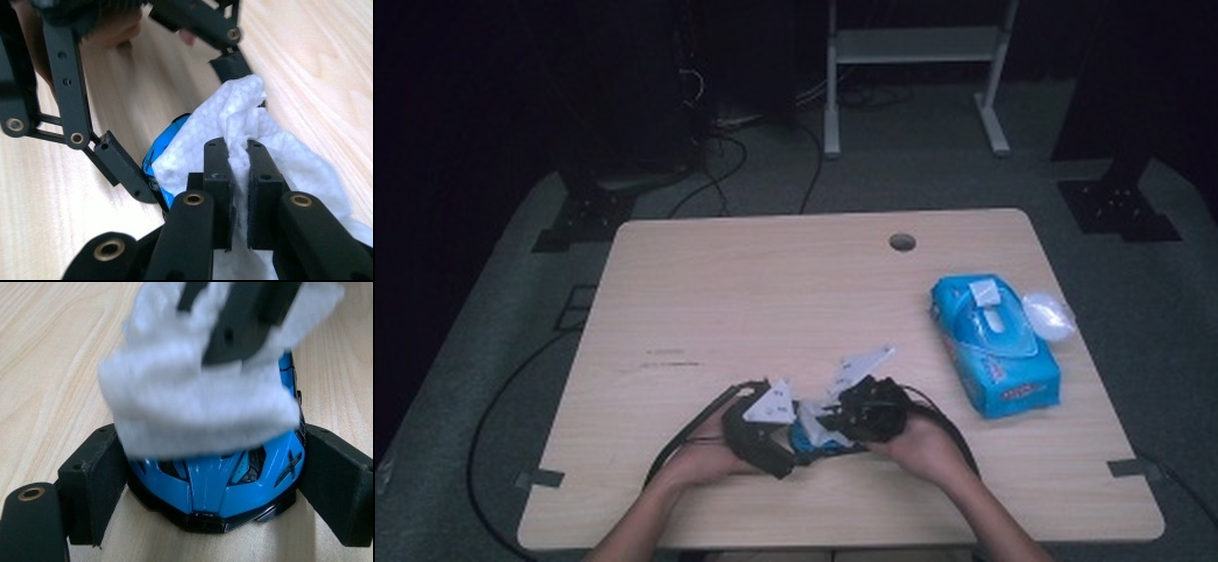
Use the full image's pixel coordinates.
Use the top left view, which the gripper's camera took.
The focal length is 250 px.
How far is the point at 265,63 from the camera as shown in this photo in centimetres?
17.7

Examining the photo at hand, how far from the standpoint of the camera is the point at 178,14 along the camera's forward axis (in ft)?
0.385

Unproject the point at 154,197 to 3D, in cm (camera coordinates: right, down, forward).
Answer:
(-1.5, 2.8, 12.3)

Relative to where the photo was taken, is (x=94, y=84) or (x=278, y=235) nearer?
(x=278, y=235)

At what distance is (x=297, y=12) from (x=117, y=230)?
20.4cm

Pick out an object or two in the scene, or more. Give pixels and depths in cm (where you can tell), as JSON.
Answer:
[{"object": "wipe", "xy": [294, 158], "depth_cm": 8.2}, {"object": "car", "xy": [159, 145]}]

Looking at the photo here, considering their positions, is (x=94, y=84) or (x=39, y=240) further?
(x=94, y=84)

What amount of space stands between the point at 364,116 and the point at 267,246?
0.423 ft

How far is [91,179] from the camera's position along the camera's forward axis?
0.153m

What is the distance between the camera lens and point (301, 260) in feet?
0.166

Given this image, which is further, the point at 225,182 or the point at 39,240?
the point at 39,240

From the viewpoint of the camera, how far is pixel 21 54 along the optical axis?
0.106 m

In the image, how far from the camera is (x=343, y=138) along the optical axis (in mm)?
148

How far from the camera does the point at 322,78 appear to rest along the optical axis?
167 mm

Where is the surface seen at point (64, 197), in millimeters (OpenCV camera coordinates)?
(-69, 33, 150)

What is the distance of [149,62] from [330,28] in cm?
14.0

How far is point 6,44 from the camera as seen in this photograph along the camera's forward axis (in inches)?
3.86

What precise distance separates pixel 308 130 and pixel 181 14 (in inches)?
3.95
